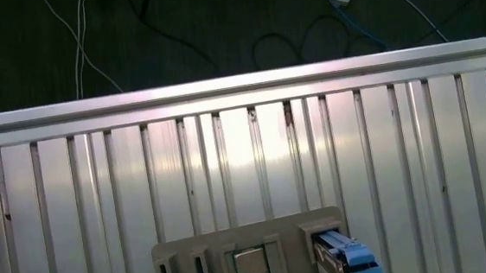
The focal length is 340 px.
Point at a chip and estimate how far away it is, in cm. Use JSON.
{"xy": [251, 267], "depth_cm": 35.7}
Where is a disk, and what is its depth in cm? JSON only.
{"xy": [351, 270], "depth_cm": 22.1}
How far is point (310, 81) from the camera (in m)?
0.389
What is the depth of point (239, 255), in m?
0.355
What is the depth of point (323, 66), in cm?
38.4
